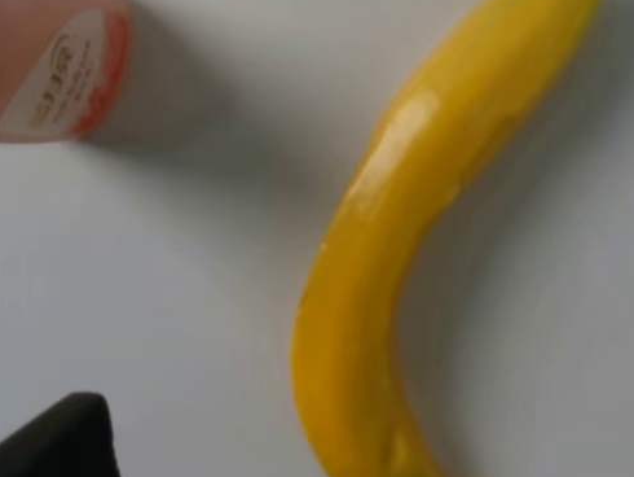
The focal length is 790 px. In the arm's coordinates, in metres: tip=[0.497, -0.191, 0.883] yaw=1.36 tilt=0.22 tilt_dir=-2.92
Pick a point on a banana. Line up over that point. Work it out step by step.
Banana: pixel (404, 265)
Spot straight below the gripper: (426, 231)
Error right in the picture ≈ -0.007 m
Error up in the picture ≈ -0.011 m
Picture right, in the arm's axes = (cos(yaw), sin(yaw)) = (cos(1.36), sin(1.36)) = (0.209, 0.978)
Picture up, in the arm's axes = (-sin(yaw), cos(yaw)) = (-0.978, 0.209)
Move = error right × picture right + error up × picture up = -0.007 × (0.209, 0.978) + (-0.011) × (-0.978, 0.209) = (0.009, -0.009) m
Goal = tip + move = (0.497, -0.191) + (0.009, -0.009) = (0.506, -0.200) m
Length of the move = √(0.009² + (-0.009)²) = 0.013 m
Lined up before moving (within 0.02 m)? 0.013 < 0.02, so yes
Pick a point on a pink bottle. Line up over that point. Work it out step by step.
Pink bottle: pixel (43, 53)
Spot straight below the gripper: (426, 231)
Error right in the picture ≈ -0.103 m
Error up in the picture ≈ 0.054 m
Picture right, in the arm's axes = (cos(yaw), sin(yaw)) = (cos(1.36), sin(1.36)) = (0.209, 0.978)
Picture up, in the arm's axes = (-sin(yaw), cos(yaw)) = (-0.978, 0.209)
Move = error right × picture right + error up × picture up = -0.103 × (0.209, 0.978) + 0.054 × (-0.978, 0.209) = (-0.074, -0.089) m
Goal = tip + move = (0.497, -0.191) + (-0.074, -0.089) = (0.423, -0.280) m
Length of the move = √((-0.074)² + (-0.089)²) = 0.116 m
Lined up before moving (within 0.02 m)? 0.116 ≥ 0.02, so no
